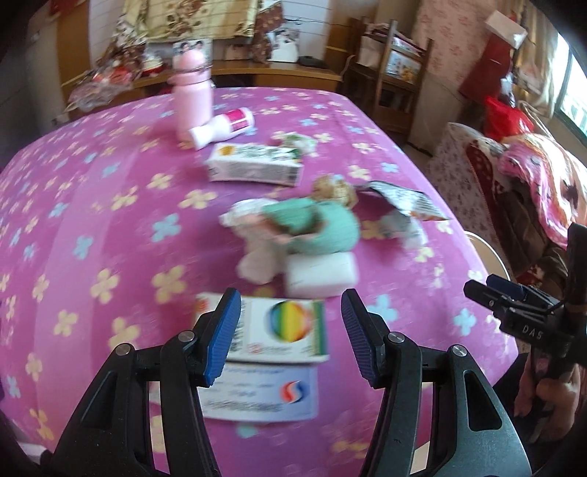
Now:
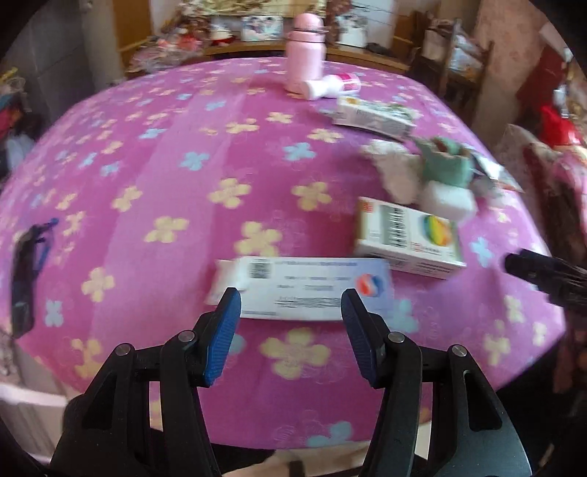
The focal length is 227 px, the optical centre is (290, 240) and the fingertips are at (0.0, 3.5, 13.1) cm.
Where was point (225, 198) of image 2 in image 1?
[100, 292]
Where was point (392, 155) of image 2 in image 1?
[252, 223]
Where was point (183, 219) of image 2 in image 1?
[74, 314]
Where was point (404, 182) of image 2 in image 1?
[262, 258]
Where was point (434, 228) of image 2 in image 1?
[287, 318]
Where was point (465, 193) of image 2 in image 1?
[341, 261]
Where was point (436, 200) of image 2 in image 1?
[290, 284]
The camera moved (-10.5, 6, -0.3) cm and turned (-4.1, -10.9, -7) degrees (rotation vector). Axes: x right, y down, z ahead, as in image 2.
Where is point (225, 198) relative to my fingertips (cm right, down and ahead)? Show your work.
Match in image 1: (100, 292)
Lens distortion: too large to triangulate
Depth by eye ≈ 21.2 cm
Right of the camera ≈ -6.4 cm
Down from the camera ≈ -4.0 cm
From the fingertips = (right, down, depth) - fingertips = (-6.4, -4.0, 21.2) - (0.0, 3.5, 13.1) = (-6.4, -7.5, 8.1) cm
Is that point where the fingertips would close? no
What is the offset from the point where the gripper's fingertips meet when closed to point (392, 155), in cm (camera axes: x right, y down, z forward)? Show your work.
Match in image 1: (252, 223)
Lens distortion: too large to triangulate
Depth by eye ≈ 22.2 cm
Right of the camera ≈ 11.3 cm
Down from the camera ≈ -9.4 cm
From the fingertips = (right, down, depth) - fingertips = (11.3, -9.4, 22.2) - (0.0, 3.5, 13.1) = (11.3, -12.9, 9.1) cm
Is that point where the fingertips would close? no
